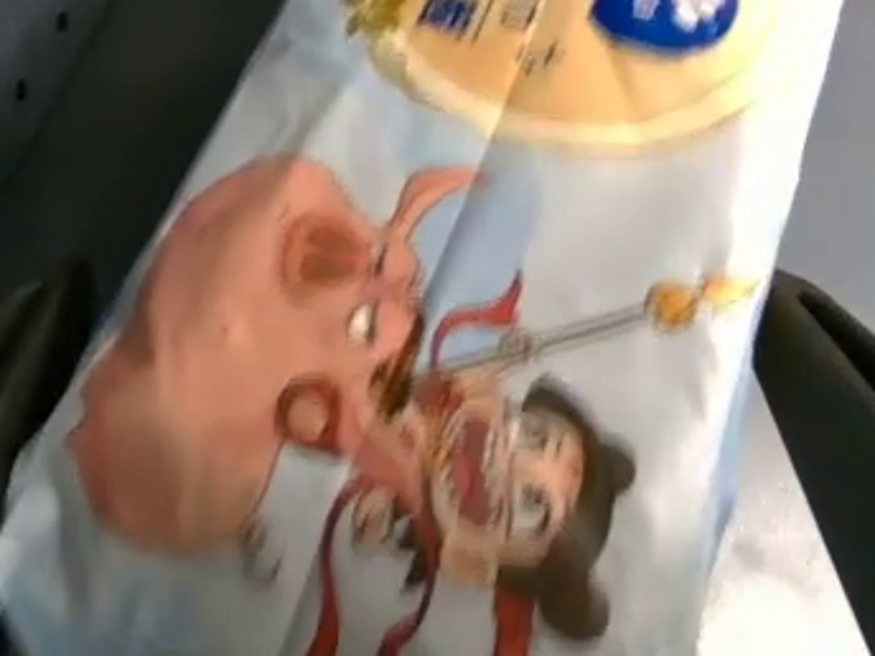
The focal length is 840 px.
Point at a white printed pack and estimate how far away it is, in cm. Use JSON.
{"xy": [372, 489], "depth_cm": 8.9}
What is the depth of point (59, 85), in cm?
23.7
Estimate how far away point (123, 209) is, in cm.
22.7
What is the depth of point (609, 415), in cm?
9.0
